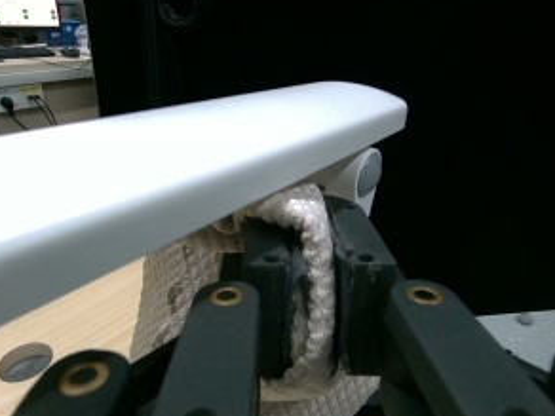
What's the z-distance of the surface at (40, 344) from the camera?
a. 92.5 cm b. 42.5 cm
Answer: b
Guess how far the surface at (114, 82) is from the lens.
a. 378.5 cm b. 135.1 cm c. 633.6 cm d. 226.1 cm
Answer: b
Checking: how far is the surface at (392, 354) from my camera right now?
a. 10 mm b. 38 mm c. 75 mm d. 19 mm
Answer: c
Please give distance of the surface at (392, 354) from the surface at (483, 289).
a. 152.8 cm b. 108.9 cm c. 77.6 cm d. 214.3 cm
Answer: b
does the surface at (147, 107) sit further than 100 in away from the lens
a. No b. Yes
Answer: a
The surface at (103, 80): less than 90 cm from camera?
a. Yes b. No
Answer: b
